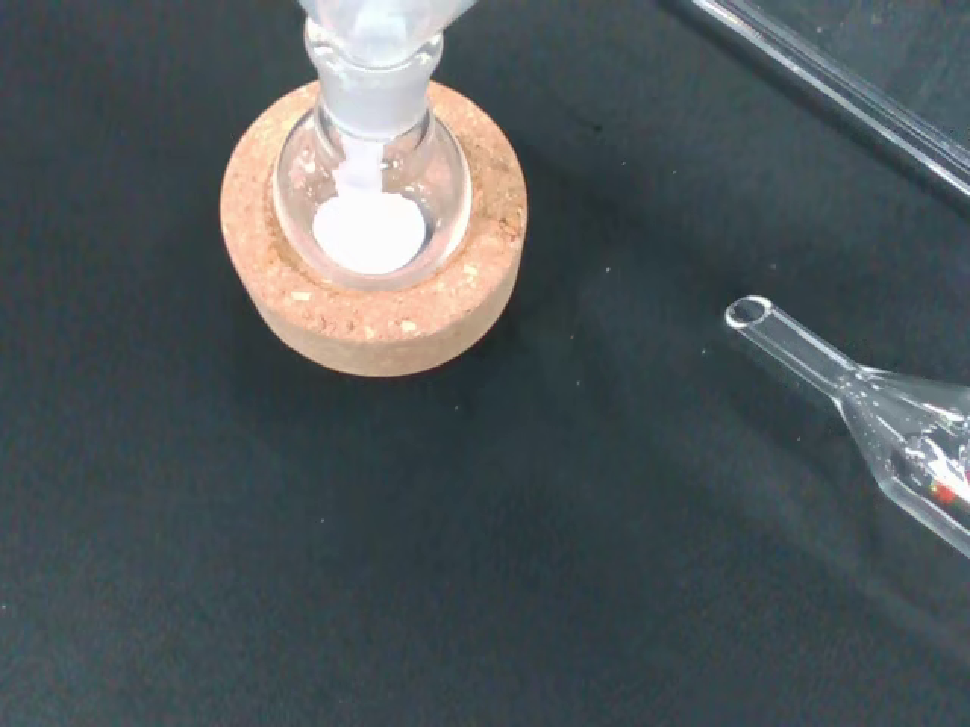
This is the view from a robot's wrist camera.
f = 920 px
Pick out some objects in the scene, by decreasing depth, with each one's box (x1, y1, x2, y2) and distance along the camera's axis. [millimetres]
clear glass funnel: [726, 297, 970, 557], 243 mm
white powder: [312, 139, 426, 276], 232 mm
round bottom glass flask: [273, 20, 471, 289], 223 mm

